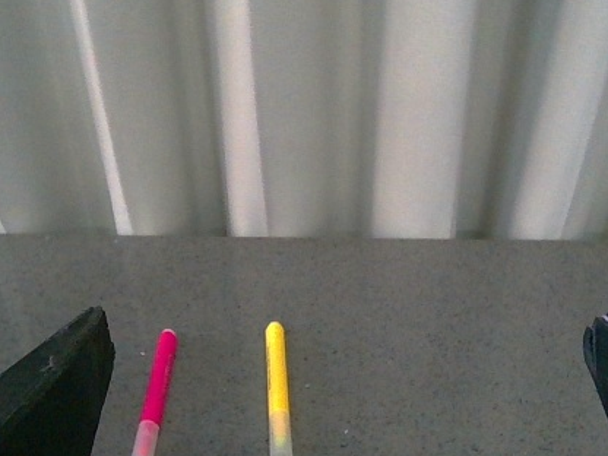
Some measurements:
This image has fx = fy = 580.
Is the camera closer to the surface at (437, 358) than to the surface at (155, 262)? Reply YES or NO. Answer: YES.
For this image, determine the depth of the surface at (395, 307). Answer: Around 21.7 inches.
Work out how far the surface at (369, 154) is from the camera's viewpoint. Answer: Around 24.8 inches.
